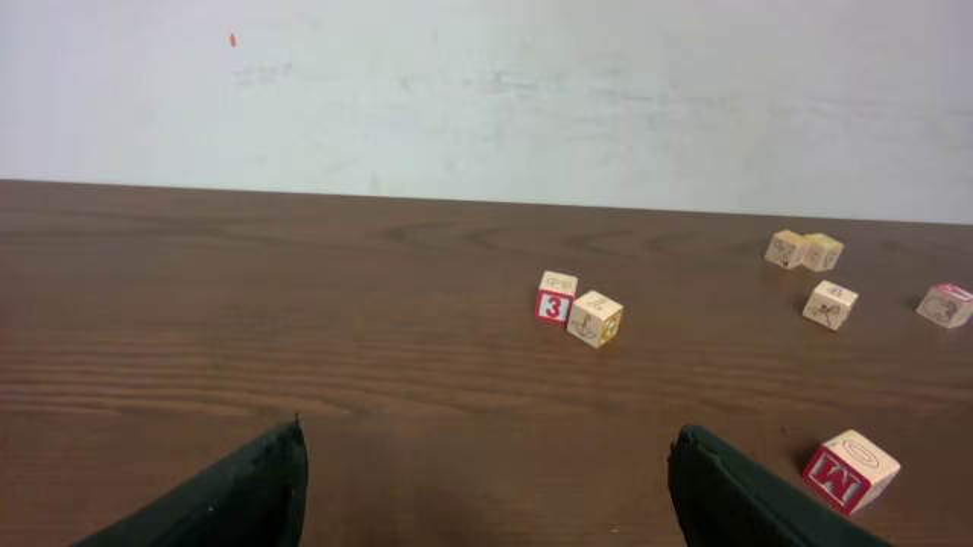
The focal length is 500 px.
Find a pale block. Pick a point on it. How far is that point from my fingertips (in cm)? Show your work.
Where the fingertips would meet: pixel (485, 449), depth ~ 9.5 cm
Pale block: pixel (829, 306), depth ~ 43.6 cm
Forward = object depth - fingertip depth = 43.6 - 9.5 = 34.1 cm
Right of the fingertips ~ 30.3 cm
Down from the fingertips ~ -0.5 cm
Distance = sqrt(forward**2 + right**2 + down**2) = sqrt(34.1**2 + 30.3**2 + (-0.5)**2) = 45.6 cm
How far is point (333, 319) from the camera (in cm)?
39.5
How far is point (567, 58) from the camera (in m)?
0.543
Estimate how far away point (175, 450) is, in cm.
28.0
